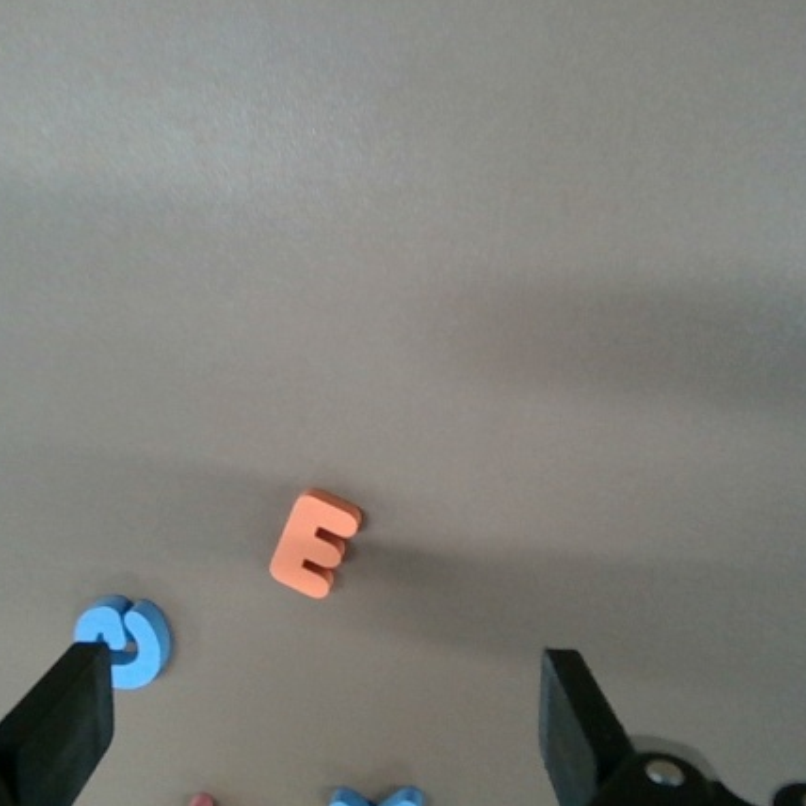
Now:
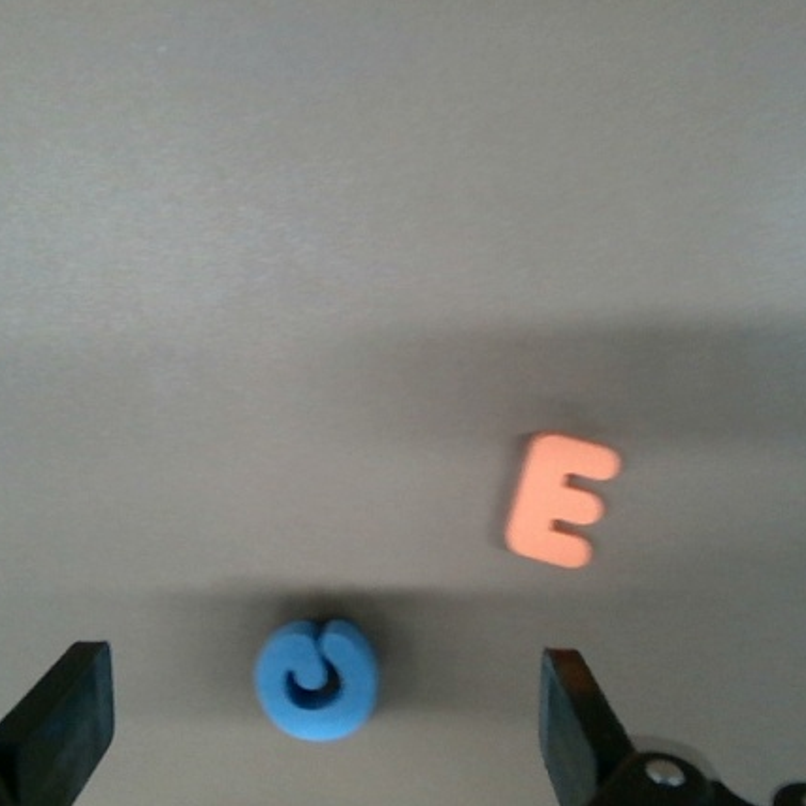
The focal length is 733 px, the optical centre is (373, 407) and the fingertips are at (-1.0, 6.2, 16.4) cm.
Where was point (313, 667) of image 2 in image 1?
[118, 633]
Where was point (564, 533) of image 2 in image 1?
[313, 571]
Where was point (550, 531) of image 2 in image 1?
[303, 568]
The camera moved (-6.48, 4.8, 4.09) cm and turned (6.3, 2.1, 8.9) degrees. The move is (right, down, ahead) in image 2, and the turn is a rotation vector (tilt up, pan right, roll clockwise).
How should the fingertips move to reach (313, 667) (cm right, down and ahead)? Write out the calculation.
Match in image 1: (118, 633)
Lens distortion: small
With the camera's turn undone = (118, 633) rotated by (-6.3, -2.1, -8.9) degrees = (122, 770)
Parallax in x = 122 - 313 = -191 px
Pixels from centre = 122 - 373 = -251 px
Depth = (focal length * move right - pixels from centre * move ahead) / parallax = (733 * (-6.48) - (-251) * 4.09) / (-191) = (-4749.84 - (-1026.59)) / (-191) = -3723.25 / (-191) = 19.5 cm
Right of the camera = (x - centre x) * depth / focal length = (313 - 373) * 19.5 / 733 = -1.6 cm
Down from the camera = (y - centre y) * depth / focal length = (667 - 407) * 19.5 / 733 = 6.9 cm
From the fingertips = (right, down, depth) - fingertips = (-1.6, 6.9, 19.5) - (-1.0, 6.2, 16.4) = (-0.6, 0.7, 3.1) cm
Between the fingers? no
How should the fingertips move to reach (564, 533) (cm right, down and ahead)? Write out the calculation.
Match in image 1: (313, 571)
Lens distortion: small
With the camera's turn undone = (313, 571) rotated by (-6.3, -2.1, -8.9) degrees = (317, 668)
Parallax in x = 317 - 564 = -247 px
Pixels from centre = 317 - 373 = -56 px
Depth = (focal length * move right - pixels from centre * move ahead) / parallax = (733 * (-6.48) - (-56) * 4.09) / (-247) = (-4749.84 - (-229.04)) / (-247) = -4520.8 / (-247) = 18.3 cm
Right of the camera = (x - centre x) * depth / focal length = (564 - 373) * 18.3 / 733 = 4.8 cm
Down from the camera = (y - centre y) * depth / focal length = (533 - 407) * 18.3 / 733 = 3.1 cm
From the fingertips = (right, down, depth) - fingertips = (4.8, 3.1, 18.3) - (-1.0, 6.2, 16.4) = (5.8, -3.1, 1.9) cm
Between the fingers? no
